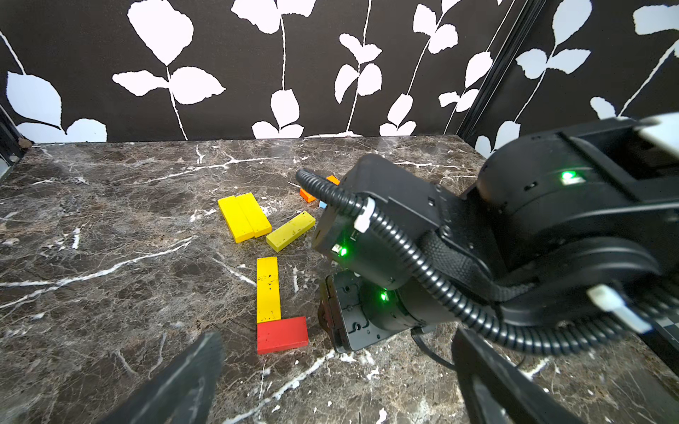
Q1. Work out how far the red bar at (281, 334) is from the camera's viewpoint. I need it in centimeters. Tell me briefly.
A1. Close to 28.6 cm.

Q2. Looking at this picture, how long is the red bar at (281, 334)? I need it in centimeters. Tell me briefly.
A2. Somewhere around 5.8 cm.

